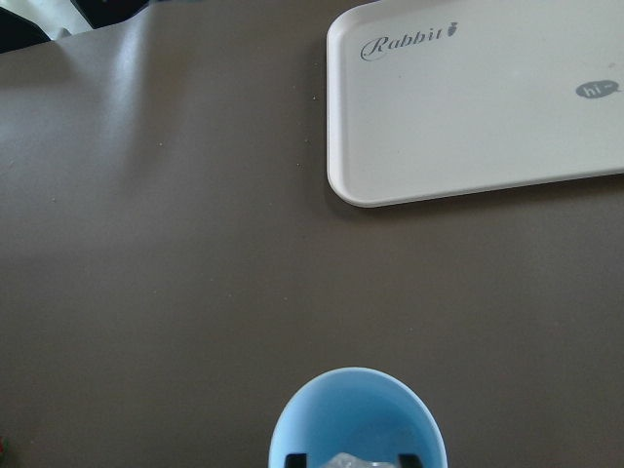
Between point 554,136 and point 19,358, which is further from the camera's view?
point 19,358

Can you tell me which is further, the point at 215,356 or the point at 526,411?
the point at 215,356

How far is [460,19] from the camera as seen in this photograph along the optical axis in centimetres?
40.3

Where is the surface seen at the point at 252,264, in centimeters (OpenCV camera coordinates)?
(-4.7, 2.5, 34.9)

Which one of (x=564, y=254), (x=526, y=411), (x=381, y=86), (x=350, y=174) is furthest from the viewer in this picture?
(x=381, y=86)

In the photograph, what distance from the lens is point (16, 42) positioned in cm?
61.1

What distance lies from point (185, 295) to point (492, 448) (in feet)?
0.771

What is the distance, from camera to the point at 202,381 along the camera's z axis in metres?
0.316

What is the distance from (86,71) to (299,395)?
0.496m

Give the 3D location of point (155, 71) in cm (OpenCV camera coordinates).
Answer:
(-17.3, -17.7, 49.6)

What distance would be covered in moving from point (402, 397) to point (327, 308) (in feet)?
0.370

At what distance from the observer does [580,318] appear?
0.268 m

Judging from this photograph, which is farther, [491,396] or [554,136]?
[554,136]

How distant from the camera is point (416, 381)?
0.909ft

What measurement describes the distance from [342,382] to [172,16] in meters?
0.496

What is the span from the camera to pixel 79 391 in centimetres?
33.9

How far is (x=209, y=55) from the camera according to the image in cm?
48.3

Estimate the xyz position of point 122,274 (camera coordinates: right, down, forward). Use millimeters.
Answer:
(-161, 35, 380)

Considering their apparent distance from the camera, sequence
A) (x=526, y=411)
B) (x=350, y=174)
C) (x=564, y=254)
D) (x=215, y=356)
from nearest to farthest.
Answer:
(x=526, y=411), (x=564, y=254), (x=215, y=356), (x=350, y=174)

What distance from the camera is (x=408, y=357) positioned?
28.5 centimetres

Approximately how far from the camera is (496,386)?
0.264 meters

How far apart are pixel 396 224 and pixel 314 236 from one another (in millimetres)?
62

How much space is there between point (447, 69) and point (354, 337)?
0.239 m
